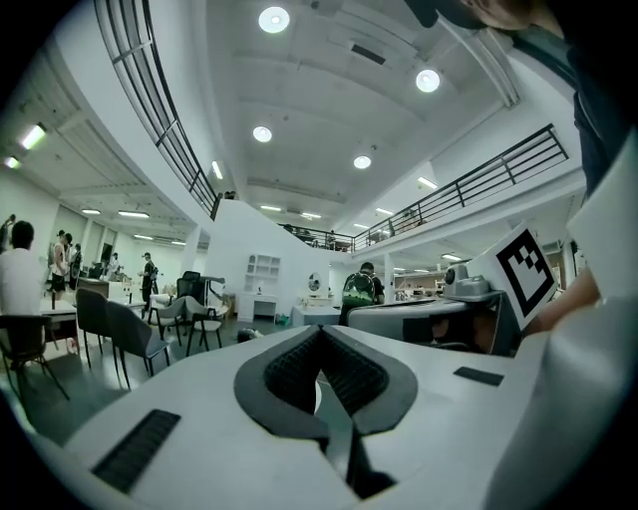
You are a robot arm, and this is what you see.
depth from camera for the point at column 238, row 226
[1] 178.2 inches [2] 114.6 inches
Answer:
1
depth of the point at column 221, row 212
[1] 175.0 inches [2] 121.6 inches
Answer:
1
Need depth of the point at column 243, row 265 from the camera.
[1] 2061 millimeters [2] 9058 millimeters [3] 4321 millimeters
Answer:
3
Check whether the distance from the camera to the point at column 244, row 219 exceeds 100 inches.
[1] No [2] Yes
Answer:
2
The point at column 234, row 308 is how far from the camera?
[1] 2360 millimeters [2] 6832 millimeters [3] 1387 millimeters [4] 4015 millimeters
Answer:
4
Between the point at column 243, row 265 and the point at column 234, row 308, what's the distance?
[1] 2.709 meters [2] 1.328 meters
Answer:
2
